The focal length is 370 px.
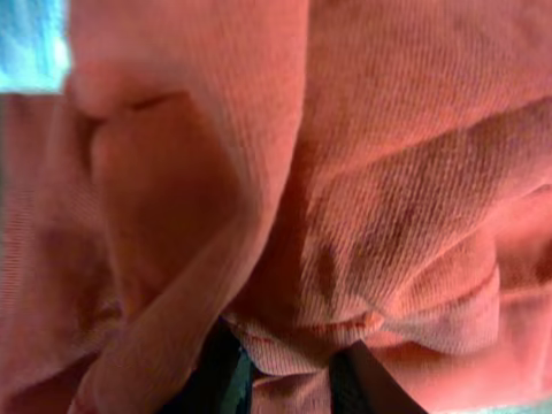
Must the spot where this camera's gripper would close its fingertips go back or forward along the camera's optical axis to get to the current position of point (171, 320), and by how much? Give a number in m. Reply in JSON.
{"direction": "back", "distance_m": 0.022}

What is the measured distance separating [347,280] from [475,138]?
1.63 inches

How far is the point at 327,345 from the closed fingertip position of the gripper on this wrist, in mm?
18

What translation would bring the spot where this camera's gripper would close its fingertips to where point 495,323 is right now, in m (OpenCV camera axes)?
(0.058, -0.001, 0.006)

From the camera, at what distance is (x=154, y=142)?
7.7 centimetres

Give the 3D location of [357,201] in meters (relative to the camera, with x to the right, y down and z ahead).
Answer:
(0.017, -0.001, 0.075)

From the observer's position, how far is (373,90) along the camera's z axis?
0.07 m

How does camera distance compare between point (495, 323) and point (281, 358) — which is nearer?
point (281, 358)

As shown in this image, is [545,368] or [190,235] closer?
[190,235]

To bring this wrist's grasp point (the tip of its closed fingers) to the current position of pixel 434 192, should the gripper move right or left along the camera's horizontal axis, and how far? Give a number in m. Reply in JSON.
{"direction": "right", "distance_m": 0.029}

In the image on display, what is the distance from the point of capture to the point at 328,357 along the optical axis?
0.08 metres

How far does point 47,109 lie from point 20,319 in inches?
1.88

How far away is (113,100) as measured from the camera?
78 mm

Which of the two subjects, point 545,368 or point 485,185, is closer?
point 485,185

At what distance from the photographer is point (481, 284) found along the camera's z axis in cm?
8.8

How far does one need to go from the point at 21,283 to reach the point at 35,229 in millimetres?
13

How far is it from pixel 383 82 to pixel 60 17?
0.07 meters

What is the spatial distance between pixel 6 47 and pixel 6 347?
66 mm

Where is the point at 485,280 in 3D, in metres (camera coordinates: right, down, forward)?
(0.052, 0.018, 0.089)

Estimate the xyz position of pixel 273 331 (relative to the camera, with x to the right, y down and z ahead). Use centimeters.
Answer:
(-0.1, 2.6, 7.7)

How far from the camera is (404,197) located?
7.6cm

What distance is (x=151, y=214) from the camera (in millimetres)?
80

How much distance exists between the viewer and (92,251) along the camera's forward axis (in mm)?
88

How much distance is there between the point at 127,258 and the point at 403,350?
0.07 metres

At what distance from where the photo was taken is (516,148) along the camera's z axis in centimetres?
8.0
